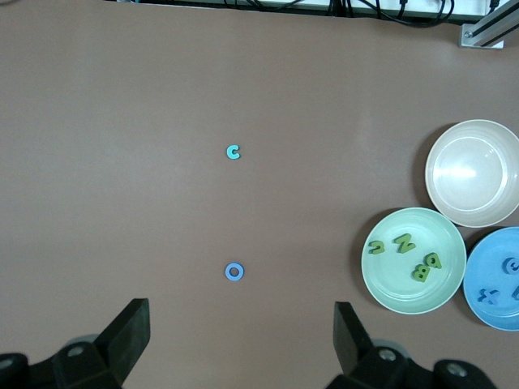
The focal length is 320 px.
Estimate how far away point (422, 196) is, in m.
0.592
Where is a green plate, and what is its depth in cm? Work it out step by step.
Position in the image: (388, 280)
Edge pixels: (375, 299), (451, 223)
Span in pixels = sqrt((451 - 375)**2 + (299 - 223)**2) = 107 px
True span ~ 19.6 cm
Depth = focal length * true span / span in pixels = 320 * 19.6 / 107 = 58.6 cm
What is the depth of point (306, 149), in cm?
57.8
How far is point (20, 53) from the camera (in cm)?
54.8
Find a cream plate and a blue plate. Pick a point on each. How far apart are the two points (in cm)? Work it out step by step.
Cream plate: at (473, 173), depth ~ 59.0 cm
Blue plate: at (480, 295), depth ~ 59.7 cm
Gap in the image plane ~ 23.5 cm
Depth gap = 59.7 - 59.0 = 0.7 cm
Distance = sqrt(gap in the image plane**2 + depth gap**2) = sqrt(23.5**2 + 0.7**2) = 23.5 cm
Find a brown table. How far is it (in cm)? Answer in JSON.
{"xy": [121, 96], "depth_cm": 55.9}
